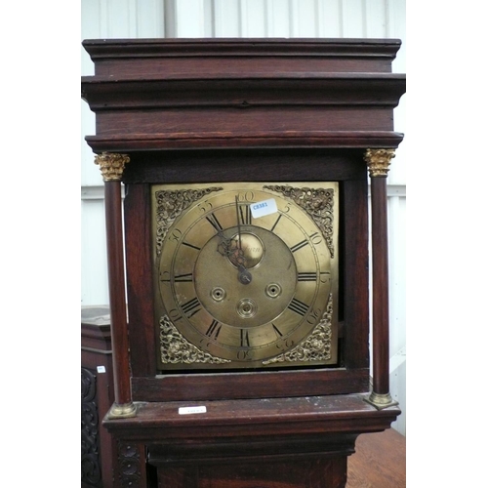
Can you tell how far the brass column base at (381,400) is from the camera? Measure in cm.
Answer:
about 107.9 centimetres
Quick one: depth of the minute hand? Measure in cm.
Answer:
about 111.0 centimetres
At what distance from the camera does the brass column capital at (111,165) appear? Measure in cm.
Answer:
about 105.7 centimetres
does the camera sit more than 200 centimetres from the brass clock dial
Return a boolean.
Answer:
false
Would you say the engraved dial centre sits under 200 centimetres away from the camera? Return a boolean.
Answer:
true
